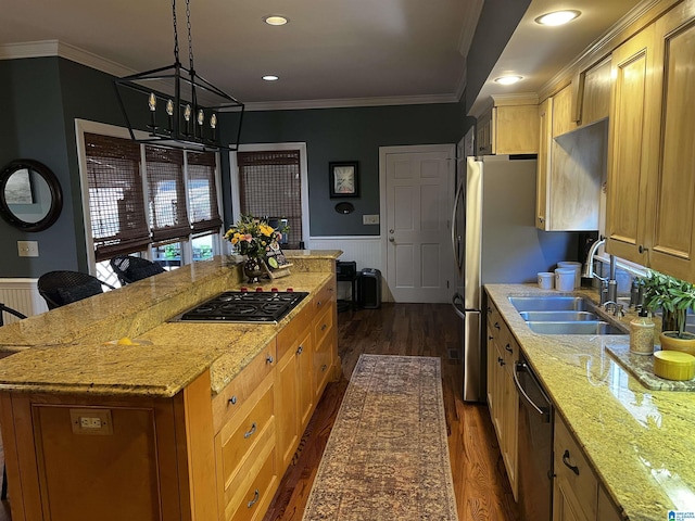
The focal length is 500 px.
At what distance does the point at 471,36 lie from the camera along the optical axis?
139 inches

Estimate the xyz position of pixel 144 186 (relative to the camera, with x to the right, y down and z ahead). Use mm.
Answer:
(-1955, -718, 4828)

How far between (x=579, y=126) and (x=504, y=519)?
73.0 inches

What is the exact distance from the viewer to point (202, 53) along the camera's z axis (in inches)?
160

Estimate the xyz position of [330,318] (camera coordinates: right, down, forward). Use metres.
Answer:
(-0.13, 0.44, 3.77)

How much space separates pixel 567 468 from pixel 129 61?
14.7 ft

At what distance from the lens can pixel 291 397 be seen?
2621 mm

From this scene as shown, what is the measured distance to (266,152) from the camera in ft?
21.5

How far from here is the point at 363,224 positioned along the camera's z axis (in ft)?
21.4

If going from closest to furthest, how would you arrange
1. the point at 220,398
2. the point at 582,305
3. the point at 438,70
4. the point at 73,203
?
1. the point at 220,398
2. the point at 582,305
3. the point at 73,203
4. the point at 438,70

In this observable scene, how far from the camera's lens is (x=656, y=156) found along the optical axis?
5.06ft

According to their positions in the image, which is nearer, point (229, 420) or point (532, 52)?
point (229, 420)

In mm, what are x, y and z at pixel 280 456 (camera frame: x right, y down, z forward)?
(-323, 949, 2422)

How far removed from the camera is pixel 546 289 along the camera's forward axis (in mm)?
3111

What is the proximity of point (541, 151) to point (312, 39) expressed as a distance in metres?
1.87

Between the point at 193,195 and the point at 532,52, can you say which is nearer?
the point at 532,52

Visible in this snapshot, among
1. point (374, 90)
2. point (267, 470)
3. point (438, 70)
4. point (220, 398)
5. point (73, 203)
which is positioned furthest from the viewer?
point (374, 90)

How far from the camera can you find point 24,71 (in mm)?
3869

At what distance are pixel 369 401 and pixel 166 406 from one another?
95.5 inches

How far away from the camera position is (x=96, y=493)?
137 centimetres

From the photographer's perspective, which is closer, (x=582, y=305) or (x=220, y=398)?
(x=220, y=398)

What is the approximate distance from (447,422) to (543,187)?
1.60 m

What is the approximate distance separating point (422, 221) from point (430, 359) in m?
2.43
